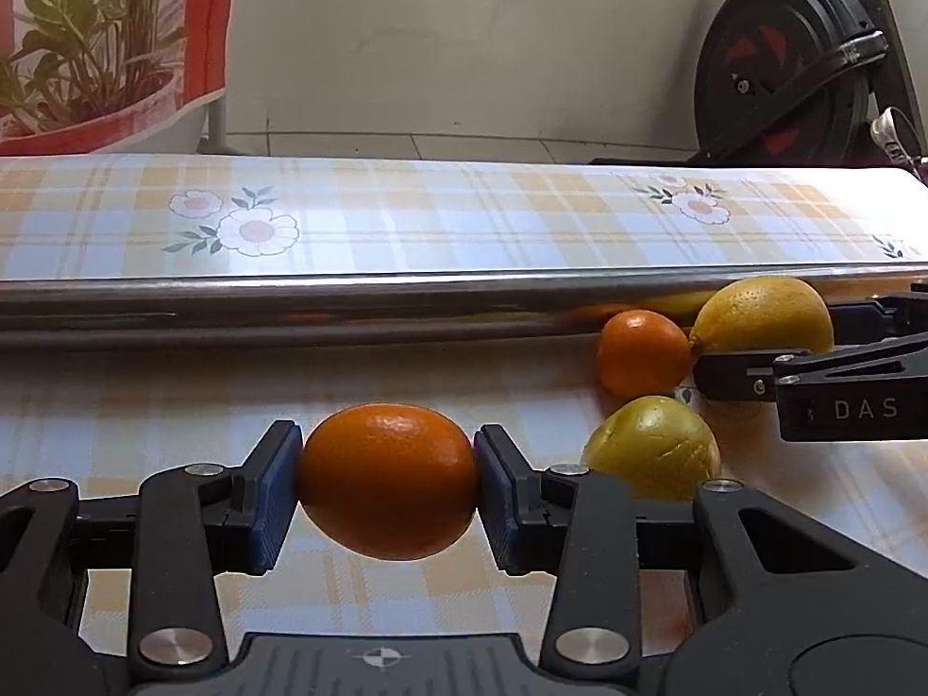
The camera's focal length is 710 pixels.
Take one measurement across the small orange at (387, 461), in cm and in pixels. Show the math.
True size ≈ 3.1 cm
Edges: (387, 403), (387, 559)
Size in the image = 559 - 403 = 156 px
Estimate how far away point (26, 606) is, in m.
0.062
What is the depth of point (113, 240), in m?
0.312
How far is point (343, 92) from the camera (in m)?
1.379
